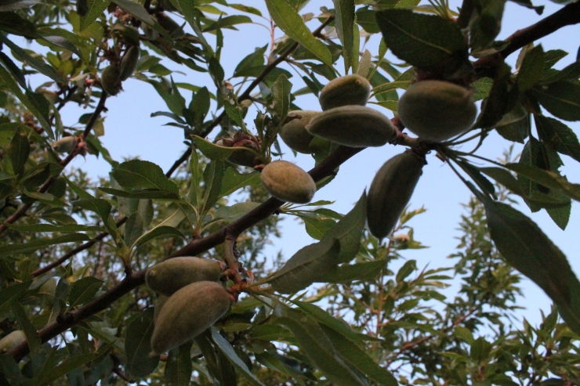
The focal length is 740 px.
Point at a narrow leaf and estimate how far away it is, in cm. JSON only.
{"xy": [140, 344], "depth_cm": 37.9}
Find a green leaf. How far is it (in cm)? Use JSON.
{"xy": [56, 228], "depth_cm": 41.2}
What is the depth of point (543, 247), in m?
0.294
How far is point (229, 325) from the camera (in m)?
0.436
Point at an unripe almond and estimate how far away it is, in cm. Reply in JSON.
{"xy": [353, 126], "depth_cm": 32.4}
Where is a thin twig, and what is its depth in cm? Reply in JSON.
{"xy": [189, 250], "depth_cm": 38.0}
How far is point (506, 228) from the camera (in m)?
0.305
